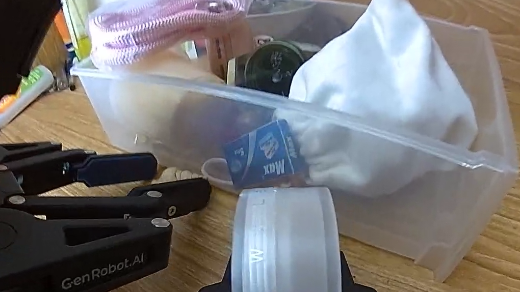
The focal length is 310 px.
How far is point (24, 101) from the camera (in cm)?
29.0
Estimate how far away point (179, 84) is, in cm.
13.0
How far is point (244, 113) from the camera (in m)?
0.126
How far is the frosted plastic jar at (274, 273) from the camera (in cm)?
9.0
